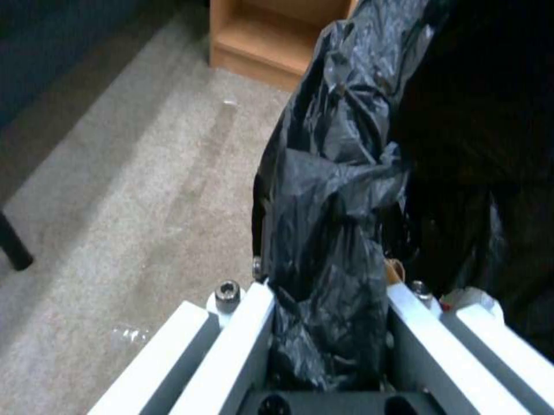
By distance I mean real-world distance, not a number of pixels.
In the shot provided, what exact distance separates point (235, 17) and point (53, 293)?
814 mm

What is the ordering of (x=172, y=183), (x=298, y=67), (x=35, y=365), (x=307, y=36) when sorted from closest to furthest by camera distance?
(x=35, y=365)
(x=172, y=183)
(x=298, y=67)
(x=307, y=36)

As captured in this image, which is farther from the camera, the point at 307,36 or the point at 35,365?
the point at 307,36

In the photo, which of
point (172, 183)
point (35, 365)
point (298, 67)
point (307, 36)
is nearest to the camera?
point (35, 365)

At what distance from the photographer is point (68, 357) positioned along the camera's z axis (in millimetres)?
425

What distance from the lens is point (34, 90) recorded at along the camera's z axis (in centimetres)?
55.3

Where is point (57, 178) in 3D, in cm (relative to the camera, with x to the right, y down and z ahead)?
(-45.8, -4.5, 59.2)

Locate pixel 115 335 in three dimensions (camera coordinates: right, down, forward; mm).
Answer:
(-258, 154, 452)

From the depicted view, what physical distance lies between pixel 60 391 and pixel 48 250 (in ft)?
0.661

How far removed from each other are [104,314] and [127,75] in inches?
22.35

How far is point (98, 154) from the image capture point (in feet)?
2.118

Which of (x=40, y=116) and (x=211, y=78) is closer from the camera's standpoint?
(x=40, y=116)

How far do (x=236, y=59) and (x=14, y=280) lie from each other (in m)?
0.687

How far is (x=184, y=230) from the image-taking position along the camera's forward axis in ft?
1.897

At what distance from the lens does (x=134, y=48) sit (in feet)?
2.931

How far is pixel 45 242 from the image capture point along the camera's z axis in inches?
20.21

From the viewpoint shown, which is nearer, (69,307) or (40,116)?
(69,307)

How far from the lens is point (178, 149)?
0.695 metres

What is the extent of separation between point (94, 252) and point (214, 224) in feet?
0.729

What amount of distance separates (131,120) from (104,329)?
1.403 ft

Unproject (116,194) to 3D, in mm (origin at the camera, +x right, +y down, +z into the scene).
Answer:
(-337, -20, 595)

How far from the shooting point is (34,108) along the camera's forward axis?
68.5 cm

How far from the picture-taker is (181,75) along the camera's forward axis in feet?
2.831
